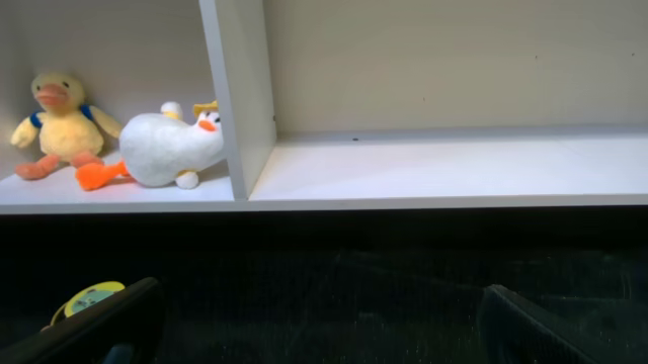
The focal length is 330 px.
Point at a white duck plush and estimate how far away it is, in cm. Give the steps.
Location: (167, 147)
Edge pixels: (148, 114), (150, 186)
Size in the image = √((150 − 148)² + (186 − 114)²) = 72 px
Real size ≈ 7.4 cm
Distance from the camera = focal length × real size / size in the image = 330 × 7.4 / 72 = 33.9 cm
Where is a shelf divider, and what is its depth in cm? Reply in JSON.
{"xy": [238, 101], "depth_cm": 30.5}
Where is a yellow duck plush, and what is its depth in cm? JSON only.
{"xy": [54, 124], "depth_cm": 39.6}
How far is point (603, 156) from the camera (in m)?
0.383
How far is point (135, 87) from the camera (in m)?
0.448
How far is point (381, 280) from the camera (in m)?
0.321
